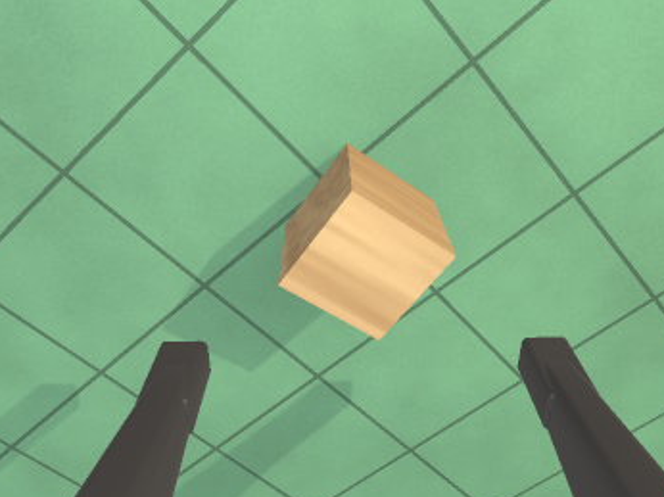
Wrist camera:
Depth-wise, how much farther is the spot at [653, 296] than the spot at [390, 233]? I need it in inches. Just the number.
Answer:
1.7
Could you estimate how far the cube located at [363, 244] is from the camera? I need it in inches. Just the number.
Answer:
4.5
Depth estimate for the spot at [148, 173], please. I need it in inches. Just the number.
Answer:
5.3
How far is the cube located at [363, 244] to the spot at [653, 296]? I need it in inches. Just the number.
Answer:
3.8
How distant is the spot at [480, 213] from the spot at [148, 173]? I need it in inches. Just the number.
Answer:
3.3
camera to the spot at [150, 123] distance pls
I need it in inches. Just the number.
Answer:
5.1
